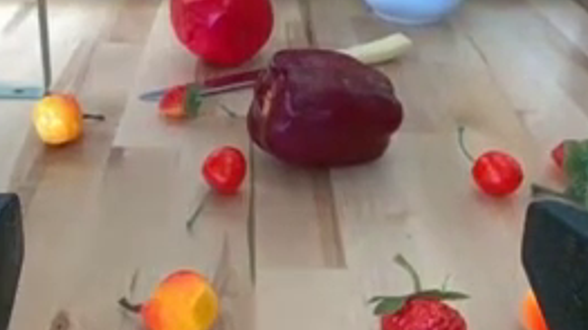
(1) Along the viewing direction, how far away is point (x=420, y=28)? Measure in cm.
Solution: 64.4 centimeters, roughly.
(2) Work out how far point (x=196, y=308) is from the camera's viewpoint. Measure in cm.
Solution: It's about 29.8 centimeters away.
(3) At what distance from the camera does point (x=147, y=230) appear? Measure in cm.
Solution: Depth: 37.8 centimeters.
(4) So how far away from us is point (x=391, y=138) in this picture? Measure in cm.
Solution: 48.2 centimeters from the camera.
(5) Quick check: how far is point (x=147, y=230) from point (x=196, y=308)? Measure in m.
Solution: Estimated: 0.091 meters.
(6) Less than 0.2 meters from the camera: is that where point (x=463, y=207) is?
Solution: No
